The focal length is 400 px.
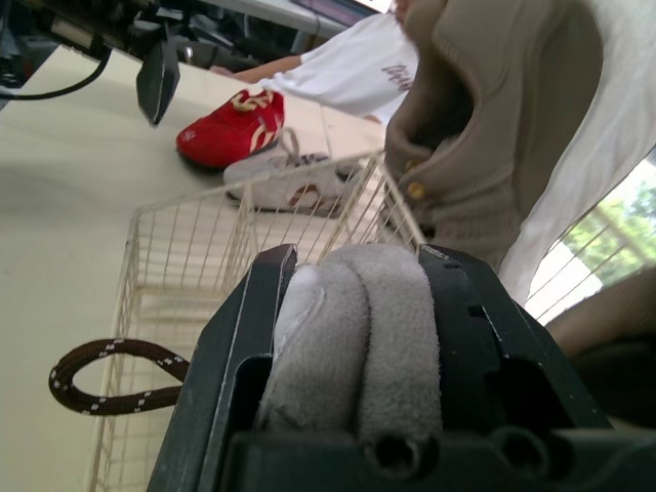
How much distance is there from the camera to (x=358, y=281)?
6.9 cm

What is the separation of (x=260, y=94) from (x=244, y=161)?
95 millimetres

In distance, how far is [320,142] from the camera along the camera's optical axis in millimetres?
613

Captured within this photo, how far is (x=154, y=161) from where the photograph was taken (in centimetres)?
44.8

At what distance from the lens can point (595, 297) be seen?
0.118 metres

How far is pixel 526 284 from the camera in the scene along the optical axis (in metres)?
0.236

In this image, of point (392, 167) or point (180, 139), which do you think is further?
point (180, 139)

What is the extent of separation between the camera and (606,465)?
0.053 meters

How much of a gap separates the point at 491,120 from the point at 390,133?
6.6 centimetres

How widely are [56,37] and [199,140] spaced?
0.206 meters

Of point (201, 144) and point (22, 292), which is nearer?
point (22, 292)

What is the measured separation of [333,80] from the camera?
0.918 metres

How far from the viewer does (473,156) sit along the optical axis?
177mm

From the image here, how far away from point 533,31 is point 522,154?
0.164 feet

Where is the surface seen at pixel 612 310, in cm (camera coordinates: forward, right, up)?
(11.1, 7.9, -1.8)

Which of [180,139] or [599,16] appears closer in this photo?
[599,16]

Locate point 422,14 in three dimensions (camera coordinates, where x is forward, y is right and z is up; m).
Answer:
(0.183, 0.043, 0.106)

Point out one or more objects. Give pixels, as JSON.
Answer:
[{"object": "brown-striped white shoe", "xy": [288, 179]}]
